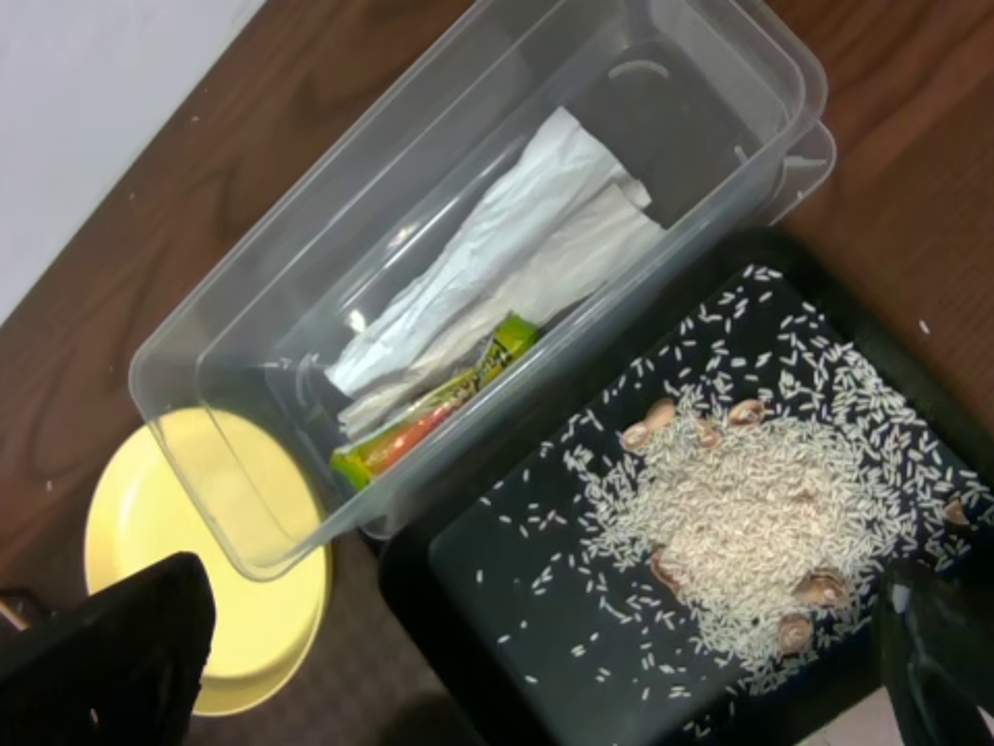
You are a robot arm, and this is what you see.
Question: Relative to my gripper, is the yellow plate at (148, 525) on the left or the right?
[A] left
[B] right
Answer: [A]

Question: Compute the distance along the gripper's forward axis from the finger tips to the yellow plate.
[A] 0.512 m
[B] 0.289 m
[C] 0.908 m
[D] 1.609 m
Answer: [B]

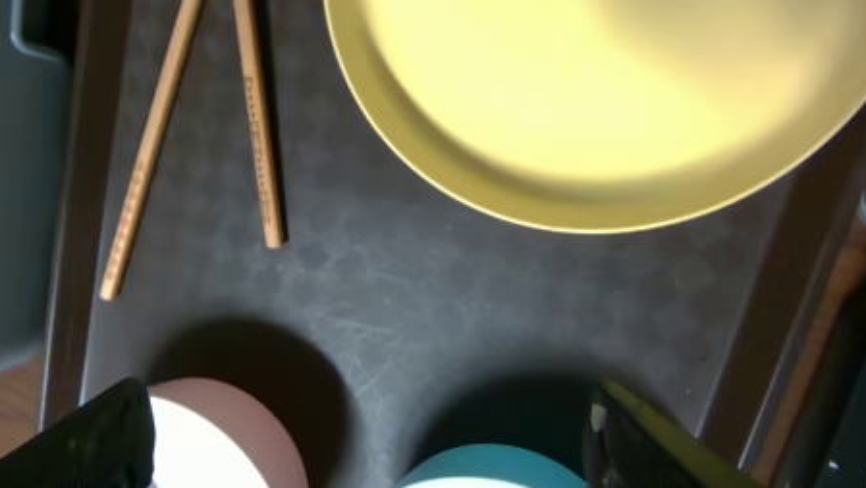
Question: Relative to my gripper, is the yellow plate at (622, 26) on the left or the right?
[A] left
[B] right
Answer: [B]

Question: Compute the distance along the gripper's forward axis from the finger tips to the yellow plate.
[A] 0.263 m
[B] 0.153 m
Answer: [B]

